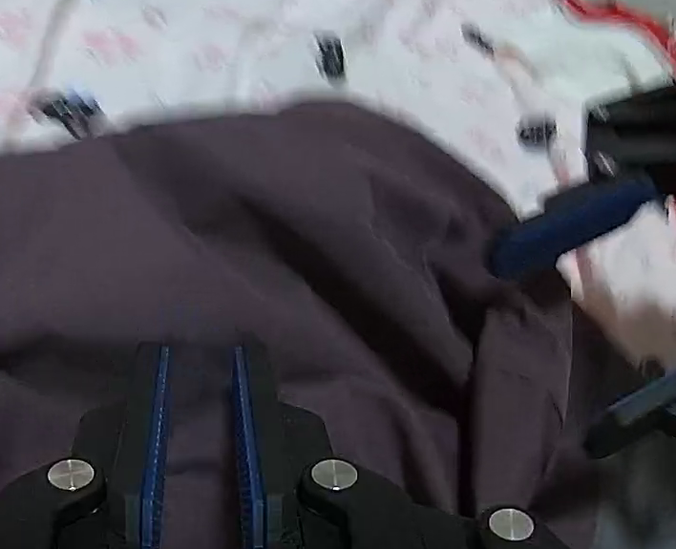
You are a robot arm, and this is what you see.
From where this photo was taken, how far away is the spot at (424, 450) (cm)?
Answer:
15.0
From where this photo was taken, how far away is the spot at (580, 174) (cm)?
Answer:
35.9
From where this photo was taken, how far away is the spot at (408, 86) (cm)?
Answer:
36.1
